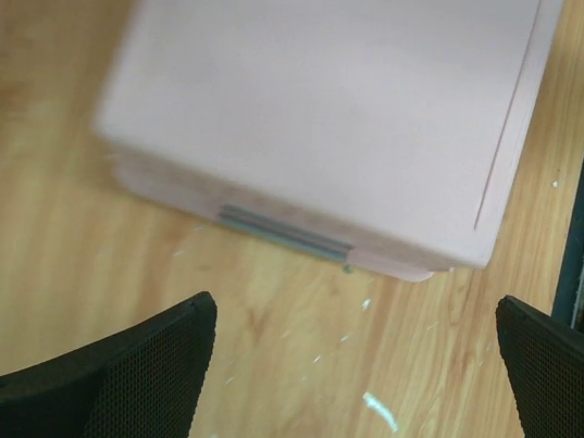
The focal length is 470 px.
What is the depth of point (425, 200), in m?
0.23
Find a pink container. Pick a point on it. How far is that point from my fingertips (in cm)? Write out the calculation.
Where the fingertips would meet: at (354, 302), depth ≈ 14.9 cm
Pink container: at (318, 103), depth ≈ 21.2 cm
Ahead = object depth - fingertip depth = 21.2 - 14.9 = 6.3 cm
Right of the fingertips ≈ -1.7 cm
Down from the fingertips ≈ -8.2 cm
Distance = √(ahead² + right² + down²) = √(6.3² + (-1.7)² + (-8.2)²) = 10.5 cm
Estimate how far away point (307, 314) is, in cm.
29.5
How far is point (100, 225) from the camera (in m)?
0.27
